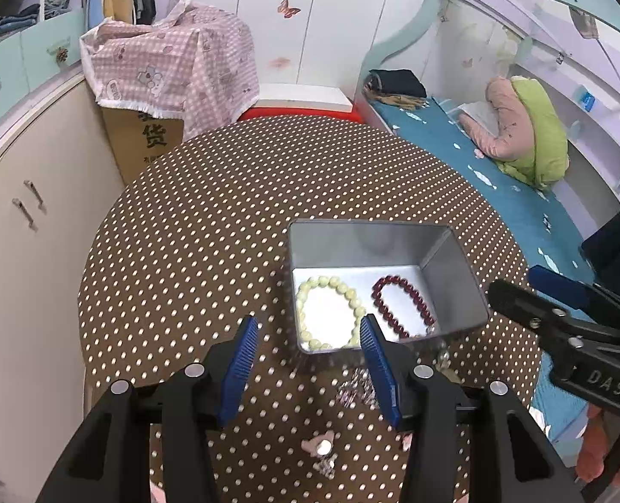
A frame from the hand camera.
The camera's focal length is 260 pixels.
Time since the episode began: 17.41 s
Query: dist the brown polka-dot round table at (224,207) to the open silver tin at (366,236)? Reply in plain English.
Result: About 6.3 inches apart.
Query: What distance is the spot at (318,447) from the camera at? Reply in plain English.
Result: That's 6.0 inches.
Query: Please give distance of the spot at (318,447) from pixel (421,143). Reply in plain English.
Result: Roughly 48.2 inches in a straight line.
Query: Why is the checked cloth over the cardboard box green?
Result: The checked cloth over the cardboard box is actually pink and white, not green.
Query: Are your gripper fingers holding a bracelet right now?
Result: No, my gripper fingers aren't holding a bracelet.
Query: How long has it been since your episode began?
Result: It has been 17.41 s since the episode began.
Query: What is the distance between the camera and the open silver tin at (366,236)? Reply in plain English.
Result: It's 8.3 inches away.
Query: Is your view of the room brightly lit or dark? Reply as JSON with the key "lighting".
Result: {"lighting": "brightly lit"}
